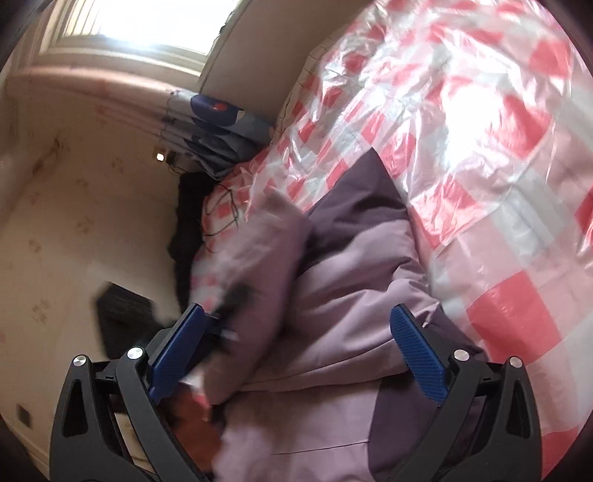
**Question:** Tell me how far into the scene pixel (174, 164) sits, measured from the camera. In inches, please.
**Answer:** 37.3 in

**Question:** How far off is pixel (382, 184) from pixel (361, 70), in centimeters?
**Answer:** 36.6 cm

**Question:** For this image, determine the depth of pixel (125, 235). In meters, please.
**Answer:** 0.932 m

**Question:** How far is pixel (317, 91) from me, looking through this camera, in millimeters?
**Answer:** 510 mm

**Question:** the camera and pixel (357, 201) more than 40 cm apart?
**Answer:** no

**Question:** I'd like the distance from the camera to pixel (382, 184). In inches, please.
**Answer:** 8.1 in

